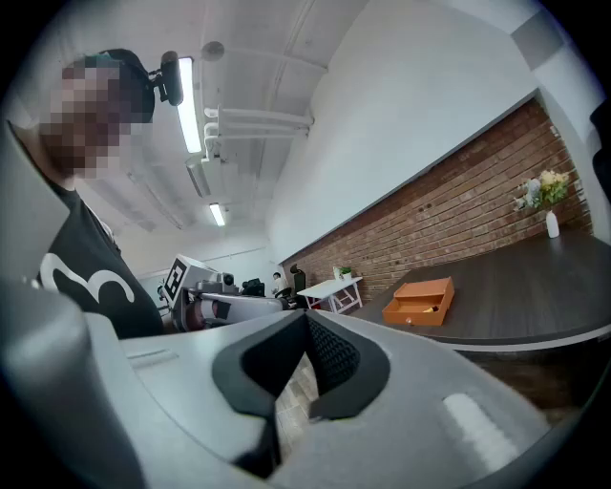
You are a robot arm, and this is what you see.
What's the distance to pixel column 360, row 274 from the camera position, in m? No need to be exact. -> About 1.67 meters
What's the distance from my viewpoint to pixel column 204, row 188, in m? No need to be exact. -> About 2.07 meters
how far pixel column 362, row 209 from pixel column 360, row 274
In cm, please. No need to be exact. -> About 80 centimeters
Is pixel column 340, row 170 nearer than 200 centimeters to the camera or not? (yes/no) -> Yes
